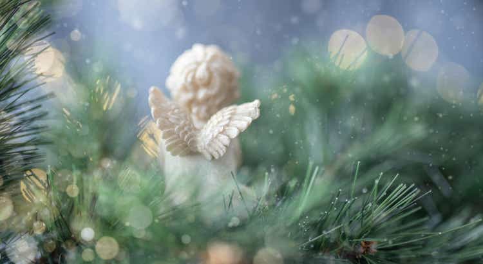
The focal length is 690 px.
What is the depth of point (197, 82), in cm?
27.1
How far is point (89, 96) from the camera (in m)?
0.232
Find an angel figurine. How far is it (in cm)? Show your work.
Location: (201, 125)
Endpoints: (199, 198), (203, 45)
Apparent span = sqrt((203 - 199)**2 + (198 - 45)**2) = 153 px
Physical span ~ 5.8 cm
Distance = focal length * physical span / apparent span = 690 * 5.8 / 153 = 26.2 cm
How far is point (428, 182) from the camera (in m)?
0.270
